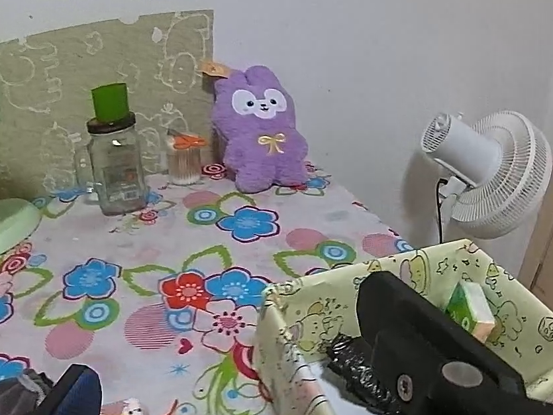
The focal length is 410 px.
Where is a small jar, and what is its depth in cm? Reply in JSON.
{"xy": [185, 161], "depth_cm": 63.4}
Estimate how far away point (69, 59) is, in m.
0.552
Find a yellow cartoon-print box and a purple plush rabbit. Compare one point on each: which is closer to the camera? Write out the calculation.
Yellow cartoon-print box: pixel (297, 387), depth ~ 21.8 cm
Purple plush rabbit: pixel (261, 139), depth ~ 60.3 cm
Compare the depths: 21.8 < 60.3
Closer: yellow cartoon-print box
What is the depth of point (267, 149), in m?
0.603
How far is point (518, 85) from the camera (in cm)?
87.4
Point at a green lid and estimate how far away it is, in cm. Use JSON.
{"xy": [110, 103], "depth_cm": 50.1}
